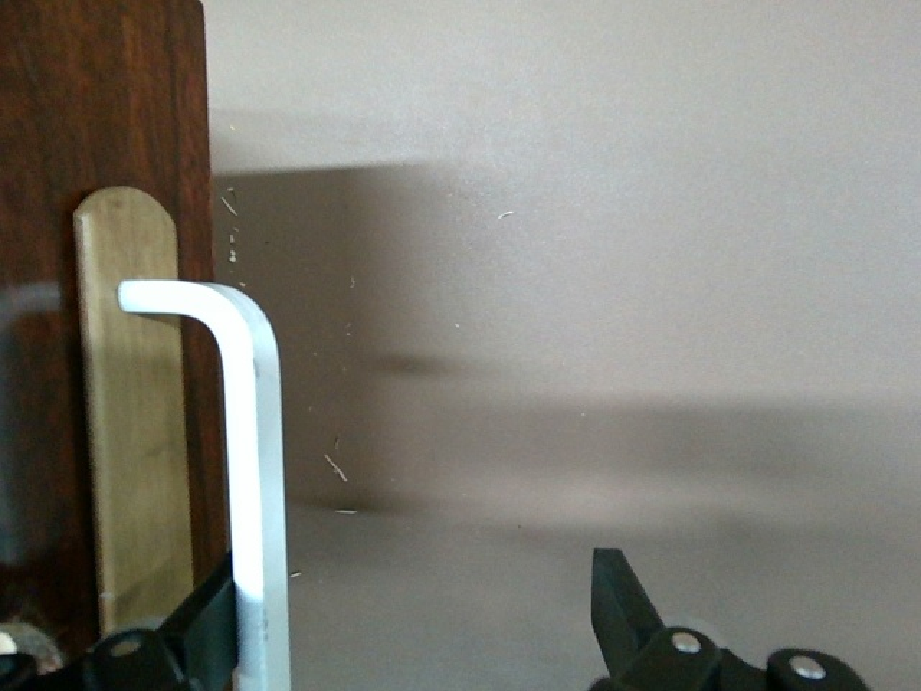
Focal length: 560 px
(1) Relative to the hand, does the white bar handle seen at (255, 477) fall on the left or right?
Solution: left
